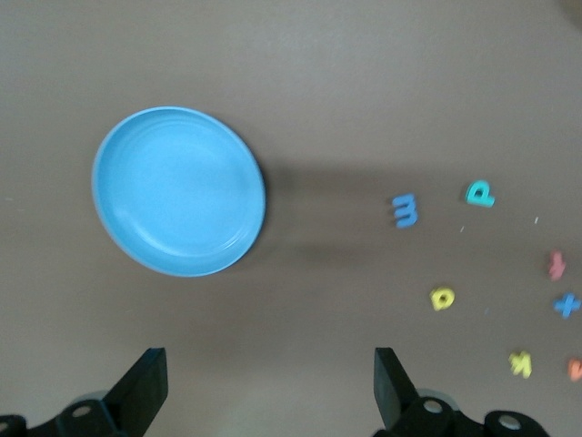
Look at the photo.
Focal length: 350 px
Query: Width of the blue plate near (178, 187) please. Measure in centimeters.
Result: Around 19.6 centimeters, I'd say.
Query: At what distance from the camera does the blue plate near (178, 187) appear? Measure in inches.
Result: About 16.3 inches.
